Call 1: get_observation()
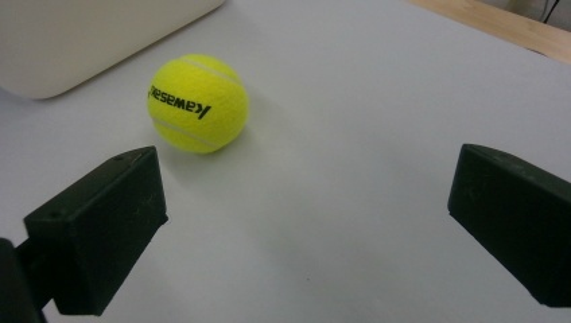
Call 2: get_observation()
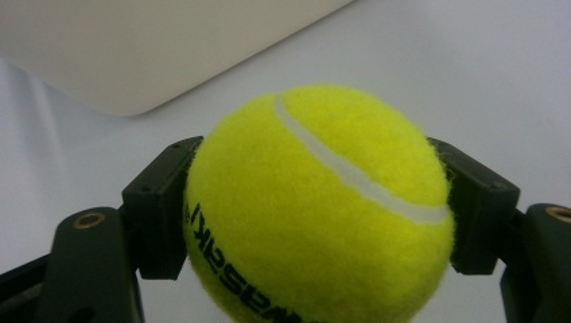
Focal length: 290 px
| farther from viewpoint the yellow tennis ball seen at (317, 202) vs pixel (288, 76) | Pixel (288, 76). |
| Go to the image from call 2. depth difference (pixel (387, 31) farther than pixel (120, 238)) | 13.4 centimeters. |
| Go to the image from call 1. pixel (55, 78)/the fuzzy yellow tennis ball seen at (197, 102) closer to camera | The fuzzy yellow tennis ball seen at (197, 102). |
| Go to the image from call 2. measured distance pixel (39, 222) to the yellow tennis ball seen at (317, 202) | 20.4 centimeters. |
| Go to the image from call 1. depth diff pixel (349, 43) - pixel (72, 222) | 24.2 centimeters. |
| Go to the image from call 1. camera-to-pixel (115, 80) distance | 27.2 centimeters. |
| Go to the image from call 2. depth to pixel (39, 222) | 18.1 centimeters. |
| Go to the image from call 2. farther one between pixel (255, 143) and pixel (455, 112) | Pixel (455, 112). |
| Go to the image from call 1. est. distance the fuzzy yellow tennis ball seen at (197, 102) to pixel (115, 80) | 15.0 centimeters. |
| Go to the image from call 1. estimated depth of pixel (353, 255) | 17.8 centimeters. |
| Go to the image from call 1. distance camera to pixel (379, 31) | 30.7 centimeters. |
